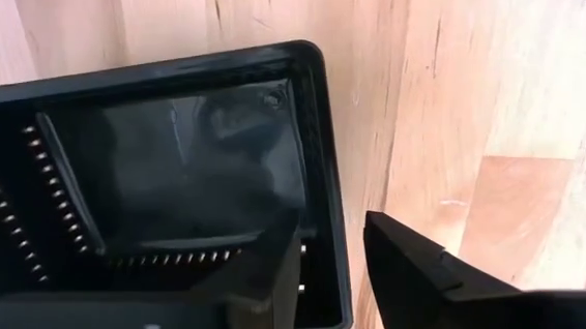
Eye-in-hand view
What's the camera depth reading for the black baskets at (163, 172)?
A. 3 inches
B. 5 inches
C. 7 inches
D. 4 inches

C

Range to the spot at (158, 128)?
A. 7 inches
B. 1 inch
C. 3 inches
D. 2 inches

A

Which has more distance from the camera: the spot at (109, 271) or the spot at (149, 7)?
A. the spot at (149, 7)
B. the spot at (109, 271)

B

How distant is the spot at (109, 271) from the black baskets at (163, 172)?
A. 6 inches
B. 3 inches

B

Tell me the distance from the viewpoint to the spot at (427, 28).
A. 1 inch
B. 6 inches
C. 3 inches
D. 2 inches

B

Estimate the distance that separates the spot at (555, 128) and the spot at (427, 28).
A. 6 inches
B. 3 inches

B

